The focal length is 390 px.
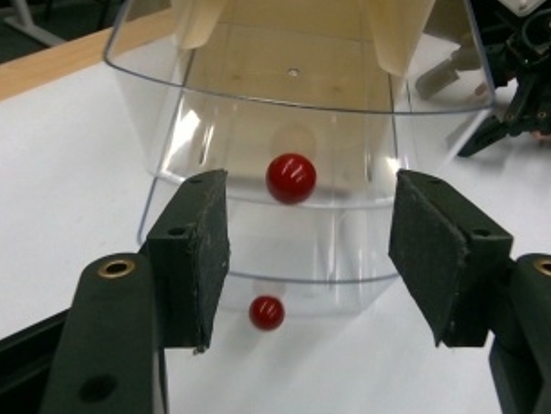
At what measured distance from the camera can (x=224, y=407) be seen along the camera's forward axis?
18.2cm

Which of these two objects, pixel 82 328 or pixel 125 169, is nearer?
pixel 82 328

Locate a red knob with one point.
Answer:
(289, 178)

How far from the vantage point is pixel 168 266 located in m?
0.08

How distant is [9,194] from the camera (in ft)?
0.87

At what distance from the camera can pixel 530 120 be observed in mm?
303

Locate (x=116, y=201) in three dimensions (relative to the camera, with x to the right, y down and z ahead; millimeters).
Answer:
(-108, -4, 269)

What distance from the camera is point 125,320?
0.06 m

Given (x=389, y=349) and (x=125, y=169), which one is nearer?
(x=389, y=349)

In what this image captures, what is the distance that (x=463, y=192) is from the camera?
0.31 m

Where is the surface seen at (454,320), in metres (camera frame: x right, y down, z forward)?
(0.037, 0.024, 0.081)

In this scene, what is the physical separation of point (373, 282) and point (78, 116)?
0.28 meters

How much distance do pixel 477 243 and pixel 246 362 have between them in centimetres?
15.3

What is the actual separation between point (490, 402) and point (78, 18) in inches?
92.25

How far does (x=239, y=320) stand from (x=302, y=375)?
1.73 inches

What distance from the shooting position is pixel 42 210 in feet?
0.84

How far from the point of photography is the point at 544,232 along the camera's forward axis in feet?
0.93

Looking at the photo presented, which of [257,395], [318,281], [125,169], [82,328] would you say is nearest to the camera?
[82,328]
